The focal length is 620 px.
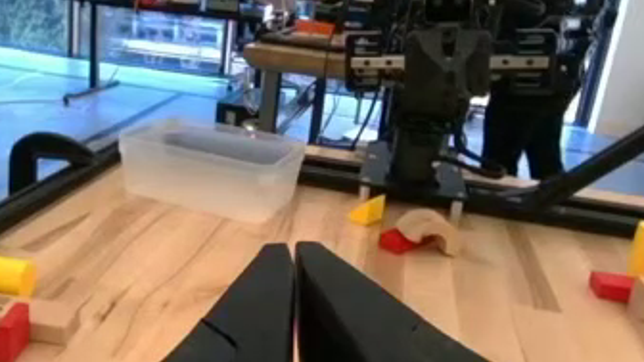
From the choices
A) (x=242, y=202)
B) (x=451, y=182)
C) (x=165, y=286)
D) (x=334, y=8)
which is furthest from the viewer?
(x=334, y=8)

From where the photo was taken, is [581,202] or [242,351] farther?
[581,202]

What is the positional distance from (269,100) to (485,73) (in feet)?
5.506

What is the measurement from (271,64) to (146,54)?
3.187m

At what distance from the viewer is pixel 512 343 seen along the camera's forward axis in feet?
1.617

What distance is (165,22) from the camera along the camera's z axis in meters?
4.834

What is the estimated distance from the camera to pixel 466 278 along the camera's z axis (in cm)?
59.2

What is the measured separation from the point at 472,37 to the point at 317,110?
2.724m

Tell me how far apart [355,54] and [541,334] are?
28.8 cm

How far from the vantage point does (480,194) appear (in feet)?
2.483

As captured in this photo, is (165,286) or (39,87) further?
(39,87)

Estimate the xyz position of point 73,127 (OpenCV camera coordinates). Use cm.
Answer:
(-157.5, -34.0, 375.6)

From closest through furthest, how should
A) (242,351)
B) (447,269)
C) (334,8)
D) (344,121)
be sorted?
(242,351)
(447,269)
(334,8)
(344,121)

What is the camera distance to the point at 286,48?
2092 millimetres

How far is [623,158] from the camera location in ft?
2.375

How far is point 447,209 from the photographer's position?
0.758 meters

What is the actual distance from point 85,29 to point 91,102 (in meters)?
0.986

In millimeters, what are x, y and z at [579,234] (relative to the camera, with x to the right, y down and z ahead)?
(283, 59, 739)

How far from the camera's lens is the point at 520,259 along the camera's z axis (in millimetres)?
649

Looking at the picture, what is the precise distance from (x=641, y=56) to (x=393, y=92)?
14.203ft

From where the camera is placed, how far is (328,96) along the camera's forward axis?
3.559 metres

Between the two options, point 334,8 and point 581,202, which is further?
point 334,8

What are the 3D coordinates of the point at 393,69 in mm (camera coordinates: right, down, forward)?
(65, -105, 596)
